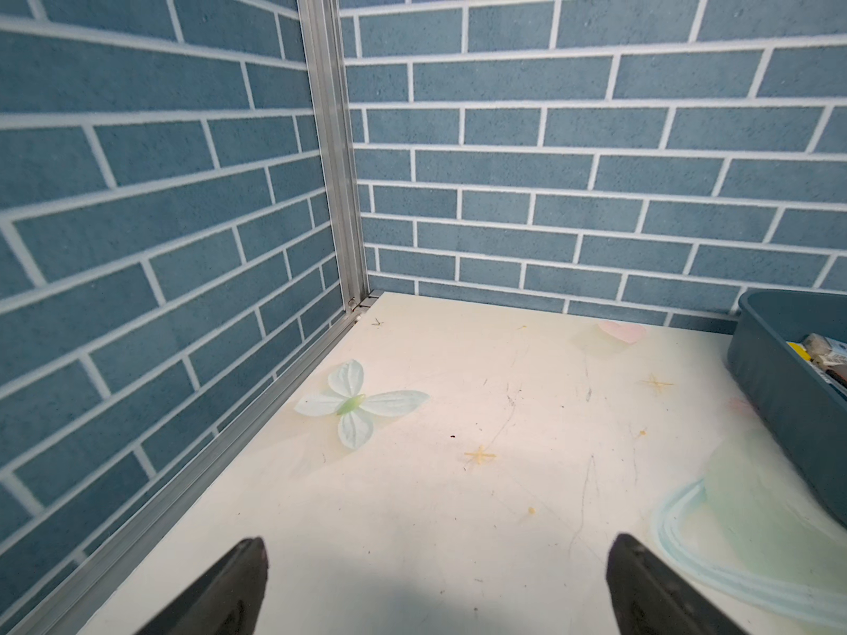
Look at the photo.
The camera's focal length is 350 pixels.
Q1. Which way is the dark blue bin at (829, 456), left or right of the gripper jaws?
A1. right

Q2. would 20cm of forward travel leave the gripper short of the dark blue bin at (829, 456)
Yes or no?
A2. no

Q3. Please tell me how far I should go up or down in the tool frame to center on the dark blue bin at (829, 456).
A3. 7.7cm down

